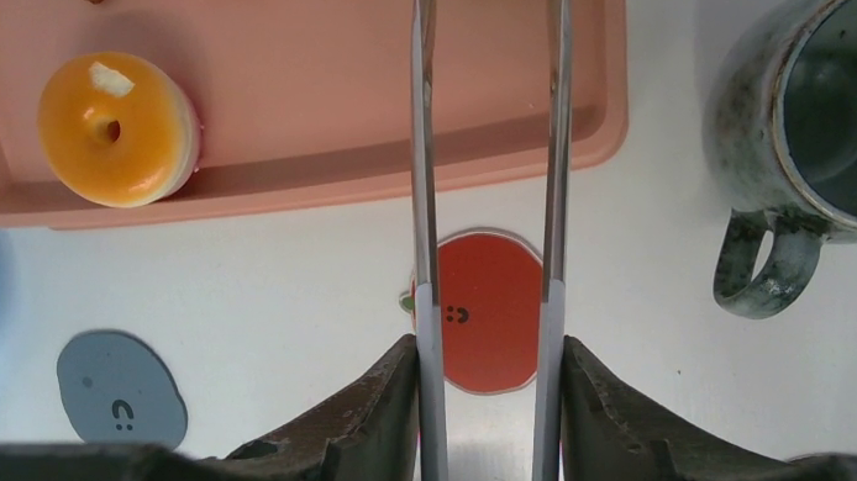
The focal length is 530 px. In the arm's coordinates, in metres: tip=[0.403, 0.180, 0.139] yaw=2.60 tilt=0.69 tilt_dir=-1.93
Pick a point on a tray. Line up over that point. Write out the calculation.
Tray: pixel (287, 57)
Spot straight below the gripper: (530, 264)
Error right in the image ≈ -0.117 m
Error up in the image ≈ 0.100 m
Image right, in the arm's axes = (cos(yaw), sin(yaw)) = (cos(2.60), sin(2.60)) = (-0.857, 0.516)
Image up, in the arm's axes = (-sin(yaw), cos(yaw)) = (-0.516, -0.857)
Move = error right · image right + error up · image up = -0.117 · (-0.857, 0.516) + 0.100 · (-0.516, -0.857) = (0.049, -0.146) m
Target = tip + move = (0.403, 0.180) + (0.049, -0.146) = (0.452, 0.034) m
Distance to move = √(0.049² + (-0.146)²) = 0.154 m
Lined up before the move (within 0.02 m)? 0.154 ≥ 0.02, so no
